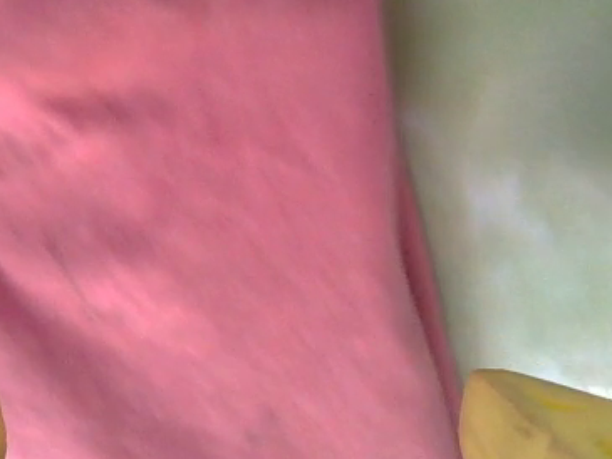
What's the distance between the gripper's fingertips and the pink fabric at x=71, y=34? Answer in inches.
Answer: 4.1 in
